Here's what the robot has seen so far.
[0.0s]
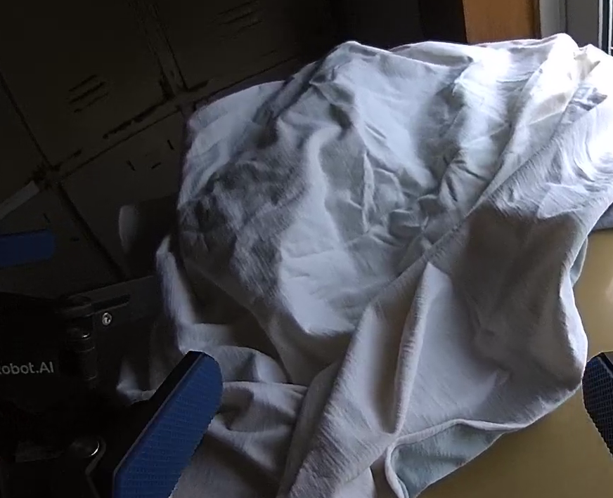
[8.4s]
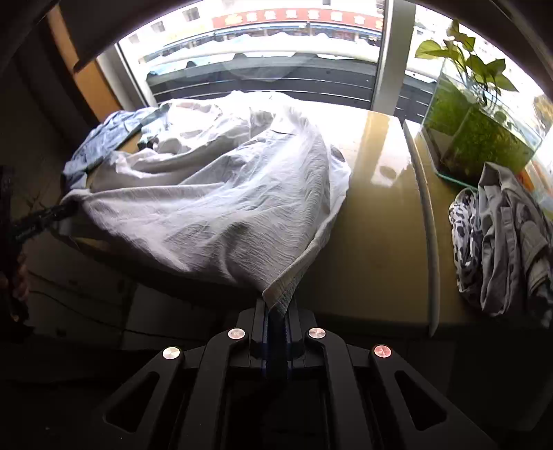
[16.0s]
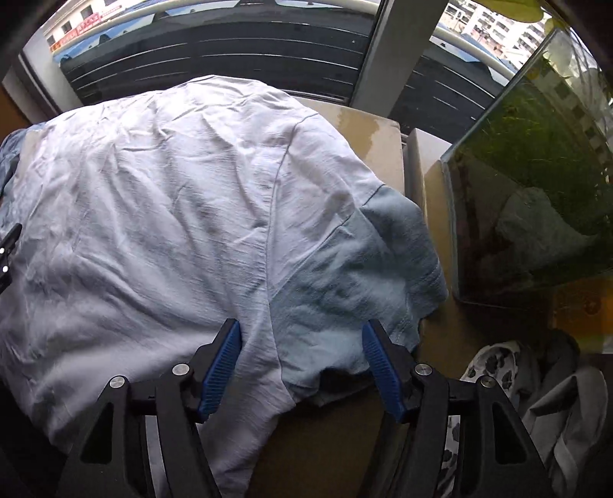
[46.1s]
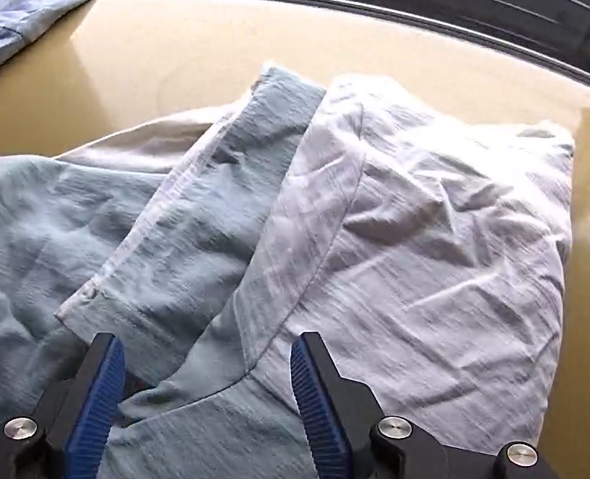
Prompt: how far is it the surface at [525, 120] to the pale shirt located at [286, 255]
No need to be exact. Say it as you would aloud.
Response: six inches

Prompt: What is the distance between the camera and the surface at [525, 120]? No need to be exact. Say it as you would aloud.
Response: eight inches

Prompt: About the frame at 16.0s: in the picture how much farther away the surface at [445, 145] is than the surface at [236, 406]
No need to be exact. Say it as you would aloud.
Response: two inches

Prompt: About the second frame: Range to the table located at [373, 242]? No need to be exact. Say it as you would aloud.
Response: eight inches

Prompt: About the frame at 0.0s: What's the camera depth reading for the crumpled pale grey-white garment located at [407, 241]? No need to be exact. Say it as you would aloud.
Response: ten inches

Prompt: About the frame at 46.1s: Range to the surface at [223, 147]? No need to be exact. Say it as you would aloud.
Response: seven inches

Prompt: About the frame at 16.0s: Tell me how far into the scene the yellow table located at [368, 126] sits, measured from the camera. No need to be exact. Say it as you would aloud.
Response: six inches

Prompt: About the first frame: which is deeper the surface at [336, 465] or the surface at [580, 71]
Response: the surface at [580, 71]

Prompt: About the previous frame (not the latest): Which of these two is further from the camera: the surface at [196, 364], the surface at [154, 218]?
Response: the surface at [154, 218]

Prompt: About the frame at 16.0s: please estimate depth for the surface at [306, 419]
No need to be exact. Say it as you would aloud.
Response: four inches

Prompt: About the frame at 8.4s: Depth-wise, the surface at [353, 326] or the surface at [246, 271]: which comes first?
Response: the surface at [246, 271]

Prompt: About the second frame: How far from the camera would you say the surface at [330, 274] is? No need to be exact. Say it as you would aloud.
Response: eight inches

